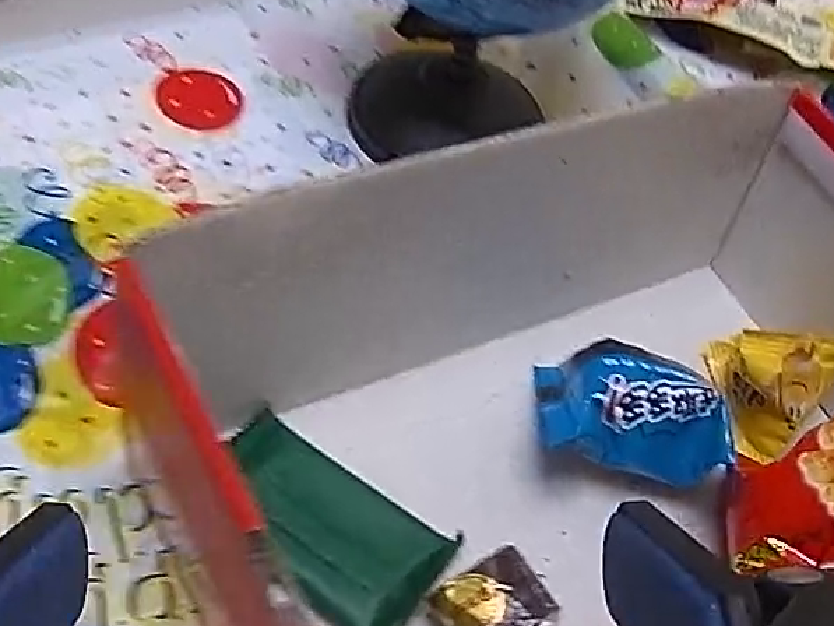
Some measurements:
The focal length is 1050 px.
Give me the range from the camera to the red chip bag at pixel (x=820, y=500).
Close to 306 mm.
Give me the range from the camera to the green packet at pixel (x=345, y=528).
Close to 345 mm.
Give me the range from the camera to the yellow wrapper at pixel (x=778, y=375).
Close to 374 mm.
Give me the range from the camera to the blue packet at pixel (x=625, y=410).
Close to 357 mm.
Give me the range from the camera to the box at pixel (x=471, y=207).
Close to 351 mm.
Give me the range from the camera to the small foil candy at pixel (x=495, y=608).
Close to 315 mm.
